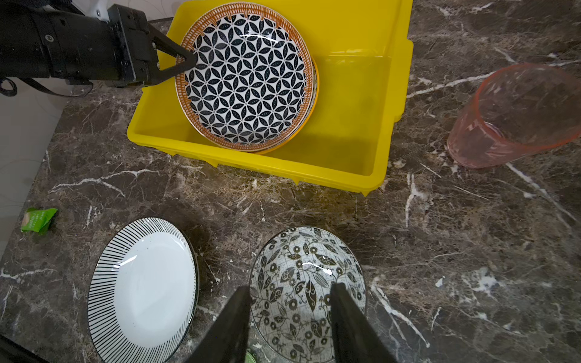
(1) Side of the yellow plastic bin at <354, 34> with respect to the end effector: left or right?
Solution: right
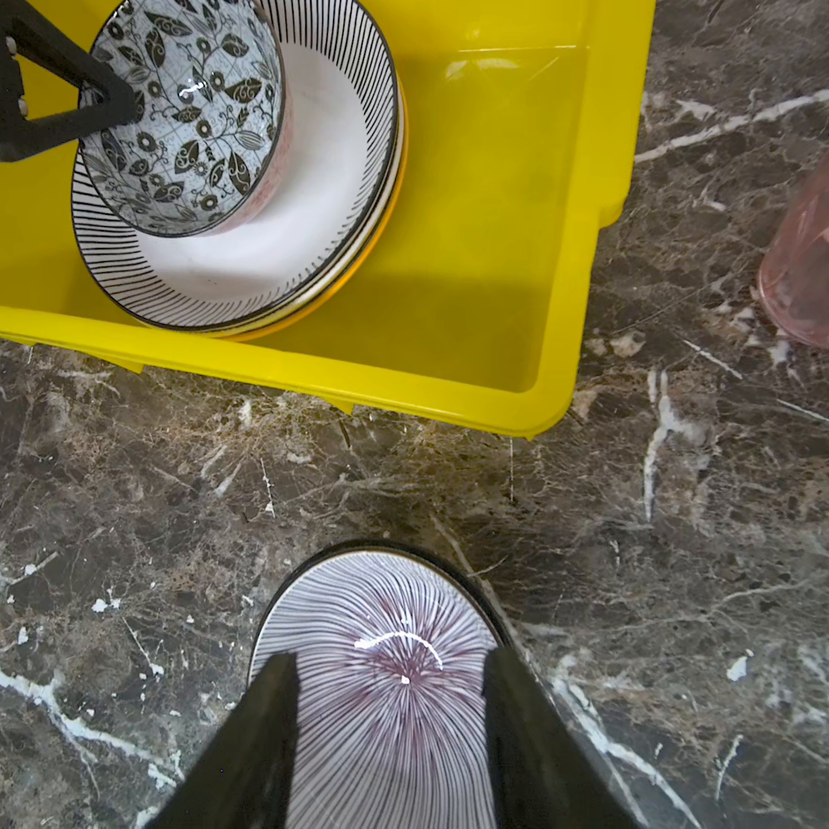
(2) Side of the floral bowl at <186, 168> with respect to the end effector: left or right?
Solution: left
